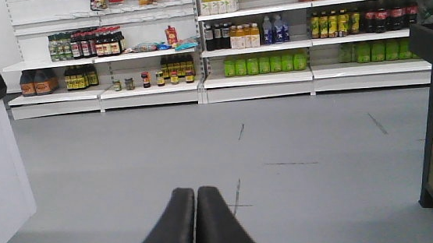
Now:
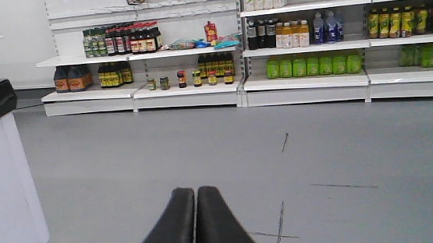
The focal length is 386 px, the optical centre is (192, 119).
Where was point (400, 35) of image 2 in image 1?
[338, 35]
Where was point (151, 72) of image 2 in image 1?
[116, 74]
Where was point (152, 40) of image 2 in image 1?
[116, 44]
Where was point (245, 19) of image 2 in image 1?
[202, 22]
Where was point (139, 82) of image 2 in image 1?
[104, 84]
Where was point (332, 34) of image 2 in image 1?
[280, 35]
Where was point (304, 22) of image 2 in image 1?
[255, 25]
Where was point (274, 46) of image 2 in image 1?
[229, 47]
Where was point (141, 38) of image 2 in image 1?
[105, 42]
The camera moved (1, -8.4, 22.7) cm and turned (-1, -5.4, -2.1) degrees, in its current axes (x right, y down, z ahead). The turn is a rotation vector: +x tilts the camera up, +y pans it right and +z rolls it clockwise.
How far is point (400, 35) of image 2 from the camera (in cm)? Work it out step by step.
In image 1: (338, 35)
Lens distortion: small
With the camera's turn undone = (338, 35) rotated by (1, 5.4, 2.1) degrees = (385, 31)
Parallax in x = 385 - 400 = -15 px
Pixels from centre = 385 - 192 = 193 px
Depth = (focal length * move right - pixels from centre * move ahead) / parallax = (386 * 1 - 193 * 22.7) / (-15) = (386 - 4381.1) / (-15) = -3995.1 / (-15) = 266.3 cm
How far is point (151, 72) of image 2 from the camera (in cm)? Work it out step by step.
In image 1: (116, 74)
Lens distortion: small
With the camera's turn undone = (116, 74) rotated by (1, 5.4, 2.1) degrees = (155, 66)
Parallax in y = 66 - 72 = -6 px, too small to triangulate
Depth by eye ~ 351.1 cm
